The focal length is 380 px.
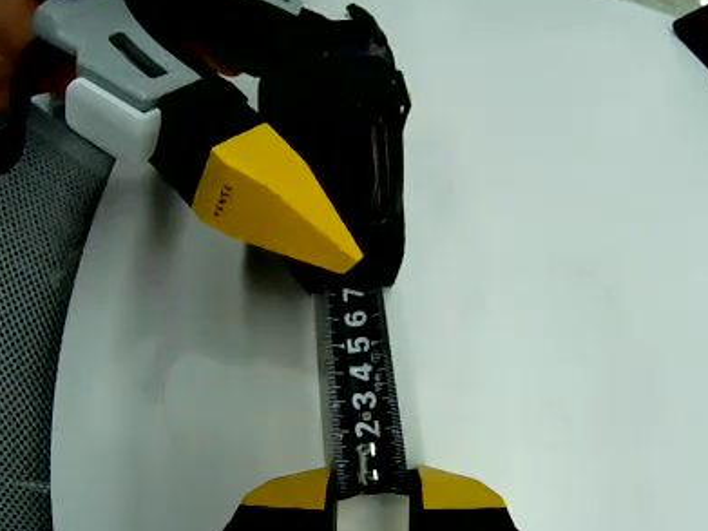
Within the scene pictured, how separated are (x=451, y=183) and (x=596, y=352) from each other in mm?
107

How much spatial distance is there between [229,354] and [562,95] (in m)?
0.258

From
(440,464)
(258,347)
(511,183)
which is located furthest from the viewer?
(511,183)

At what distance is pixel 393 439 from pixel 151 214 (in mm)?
176

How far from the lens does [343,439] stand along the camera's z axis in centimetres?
11.0

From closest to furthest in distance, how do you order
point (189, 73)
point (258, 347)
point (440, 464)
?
point (189, 73) → point (440, 464) → point (258, 347)

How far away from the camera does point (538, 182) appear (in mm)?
181

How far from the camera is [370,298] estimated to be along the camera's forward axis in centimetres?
14.2

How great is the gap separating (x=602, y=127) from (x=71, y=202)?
35.4 cm

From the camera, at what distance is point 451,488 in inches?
3.38

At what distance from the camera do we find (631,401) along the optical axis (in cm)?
12.4

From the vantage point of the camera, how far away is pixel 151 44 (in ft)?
0.315

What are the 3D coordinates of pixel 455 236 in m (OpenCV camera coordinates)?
(0.046, -0.013, 0.172)

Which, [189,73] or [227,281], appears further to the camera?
[227,281]

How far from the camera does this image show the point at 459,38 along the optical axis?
261 mm

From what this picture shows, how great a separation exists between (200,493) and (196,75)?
6.00 inches

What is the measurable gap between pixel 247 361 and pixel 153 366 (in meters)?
0.048

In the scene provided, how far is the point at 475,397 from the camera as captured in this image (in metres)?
0.136

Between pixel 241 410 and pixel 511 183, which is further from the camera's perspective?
pixel 511 183

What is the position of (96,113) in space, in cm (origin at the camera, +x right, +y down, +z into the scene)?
(-7.4, -4.4, 8.5)

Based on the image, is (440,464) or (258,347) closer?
(440,464)

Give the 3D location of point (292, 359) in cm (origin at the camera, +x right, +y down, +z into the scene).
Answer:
(-2.5, 3.8, 15.1)

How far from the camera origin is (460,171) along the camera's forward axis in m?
0.190
